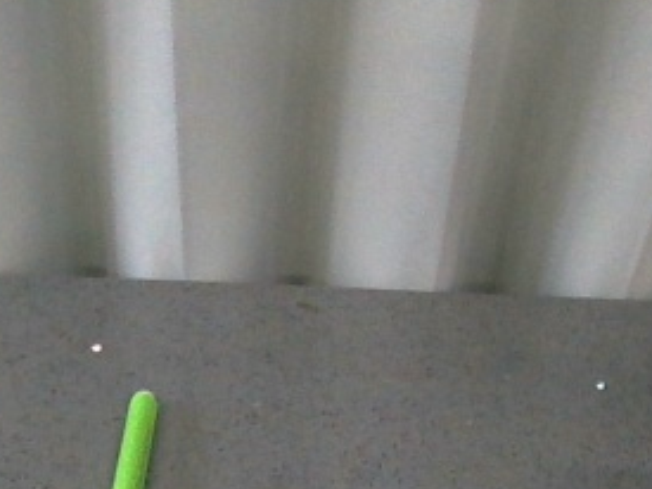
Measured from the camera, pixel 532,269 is 28.3 inches away.
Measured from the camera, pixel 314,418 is 21.3 inches away.
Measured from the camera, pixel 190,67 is 22.4 inches away.
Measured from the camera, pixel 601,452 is 21.2 inches away.
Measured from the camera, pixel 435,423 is 21.5 inches away.
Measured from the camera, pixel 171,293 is 25.3 inches away.
